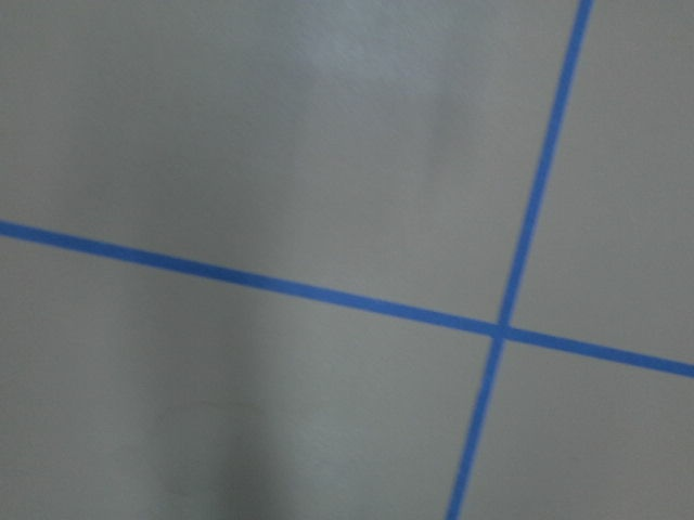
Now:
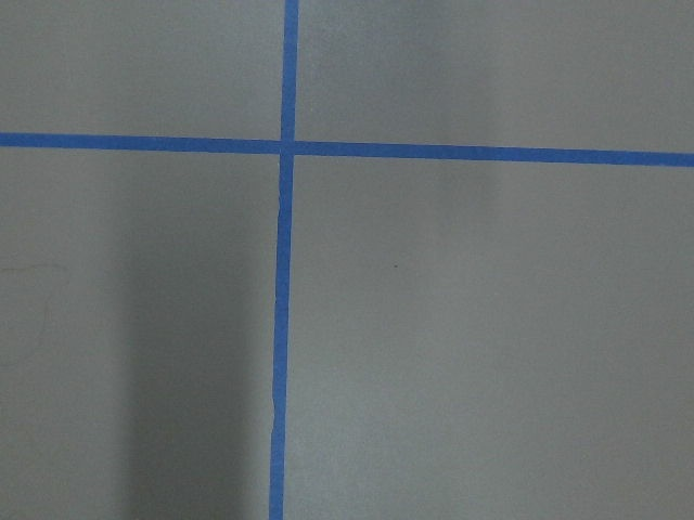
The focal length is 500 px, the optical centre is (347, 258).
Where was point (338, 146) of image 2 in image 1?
[548, 338]
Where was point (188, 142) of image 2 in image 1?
[406, 309]
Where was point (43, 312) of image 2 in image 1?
[231, 450]
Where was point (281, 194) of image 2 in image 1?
[484, 374]
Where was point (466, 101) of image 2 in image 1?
[673, 316]
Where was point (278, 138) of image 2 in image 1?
[494, 321]
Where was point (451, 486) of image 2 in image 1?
out of view
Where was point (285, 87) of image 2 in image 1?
[510, 272]
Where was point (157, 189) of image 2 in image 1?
[367, 349]
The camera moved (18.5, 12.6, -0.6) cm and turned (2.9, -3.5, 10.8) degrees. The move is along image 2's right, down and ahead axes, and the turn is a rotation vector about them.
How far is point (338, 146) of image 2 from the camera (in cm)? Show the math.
In image 1: (548, 338)
Lens distortion: small
With the camera's turn undone = (548, 338) rotated by (-2.9, 3.5, -10.8) degrees = (600, 323)
Parallax in x = 600 - 338 = 262 px
Pixels from centre = 600 - 347 = 253 px
Depth = (focal length * move right - pixels from centre * move ahead) / parallax = (500 * 18.5 - 253 * (-0.6)) / 262 = (9250 - (-151.8)) / 262 = 9401.8 / 262 = 35.9 cm
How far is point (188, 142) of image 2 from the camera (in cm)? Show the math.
In image 1: (406, 309)
Lens distortion: small
With the camera's turn undone = (406, 309) rotated by (-2.9, 3.5, -10.8) degrees = (449, 320)
Parallax in x = 449 - 188 = 261 px
Pixels from centre = 449 - 347 = 102 px
Depth = (focal length * move right - pixels from centre * move ahead) / parallax = (500 * 18.5 - 102 * (-0.6)) / 261 = (9250 - (-61.2)) / 261 = 9311.2 / 261 = 35.7 cm
